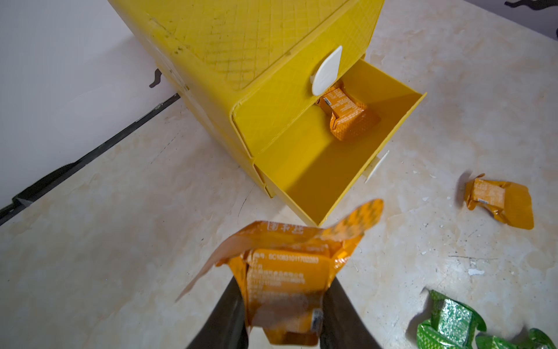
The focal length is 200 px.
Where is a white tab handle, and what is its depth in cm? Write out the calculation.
Pixel: (326, 70)
Opposite edges: (311, 92), (340, 57)
Size in pixels = √((340 - 311)² + (92 - 57)²) = 45 px
Real size ≈ 3.9 cm
Distance from the camera = focal length · real size / size in pixels = 200 · 3.9 / 45 = 17.3 cm
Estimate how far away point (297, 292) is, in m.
0.072
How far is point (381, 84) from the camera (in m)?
0.246
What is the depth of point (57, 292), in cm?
29.9
